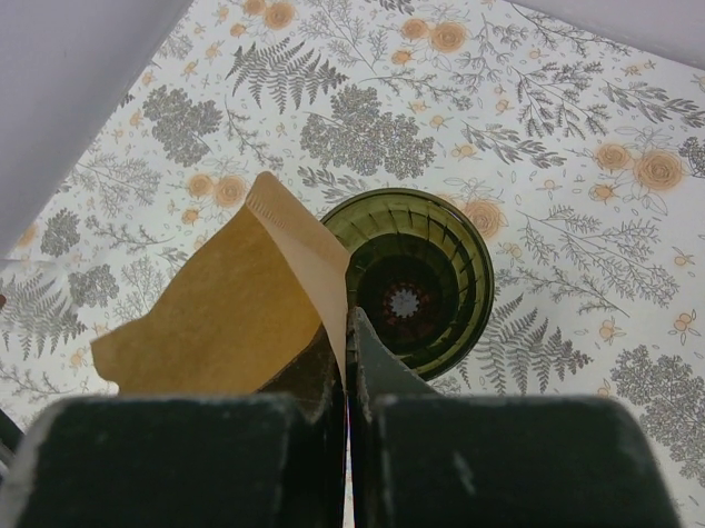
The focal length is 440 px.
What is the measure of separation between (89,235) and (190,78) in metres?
0.23

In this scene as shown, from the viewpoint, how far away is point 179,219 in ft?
1.67

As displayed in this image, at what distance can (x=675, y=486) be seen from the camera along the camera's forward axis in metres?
0.35

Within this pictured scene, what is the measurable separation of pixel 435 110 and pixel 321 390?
44.8 centimetres

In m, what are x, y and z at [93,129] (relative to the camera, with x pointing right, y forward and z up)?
(-0.348, 0.582, 0.181)

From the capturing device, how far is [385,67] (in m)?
0.50

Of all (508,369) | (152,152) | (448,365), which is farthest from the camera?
(152,152)

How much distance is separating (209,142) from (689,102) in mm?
511

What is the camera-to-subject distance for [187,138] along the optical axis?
53.4cm

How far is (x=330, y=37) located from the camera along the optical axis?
1.717 ft

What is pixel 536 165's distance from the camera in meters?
0.44

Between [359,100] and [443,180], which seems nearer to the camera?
[443,180]

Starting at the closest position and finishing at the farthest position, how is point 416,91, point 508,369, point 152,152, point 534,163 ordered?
point 508,369 < point 534,163 < point 416,91 < point 152,152

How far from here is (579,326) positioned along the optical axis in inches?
15.59

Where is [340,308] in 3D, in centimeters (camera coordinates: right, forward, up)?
(-0.4, 14.0, -1.4)

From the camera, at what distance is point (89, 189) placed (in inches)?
21.54

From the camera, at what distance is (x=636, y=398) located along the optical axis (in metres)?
0.37

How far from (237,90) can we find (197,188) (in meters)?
0.13

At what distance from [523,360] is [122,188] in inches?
19.59

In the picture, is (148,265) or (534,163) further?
(148,265)

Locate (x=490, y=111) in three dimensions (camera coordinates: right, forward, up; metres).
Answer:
(0.147, 0.460, 0.161)

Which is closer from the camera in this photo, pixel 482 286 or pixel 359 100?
pixel 482 286

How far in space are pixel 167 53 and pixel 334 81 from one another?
0.24 meters
